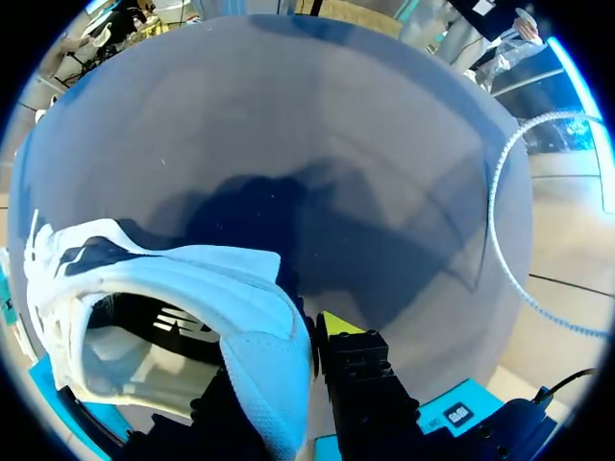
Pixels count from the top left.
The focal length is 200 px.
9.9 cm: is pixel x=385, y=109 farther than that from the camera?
yes
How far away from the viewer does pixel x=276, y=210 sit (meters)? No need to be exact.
I'd estimate 0.17 m.
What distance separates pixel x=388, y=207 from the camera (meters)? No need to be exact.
About 0.19 m.
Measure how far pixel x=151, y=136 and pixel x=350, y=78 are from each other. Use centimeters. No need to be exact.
~23 cm
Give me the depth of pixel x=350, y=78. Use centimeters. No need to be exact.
18 cm from the camera.
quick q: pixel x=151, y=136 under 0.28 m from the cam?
yes
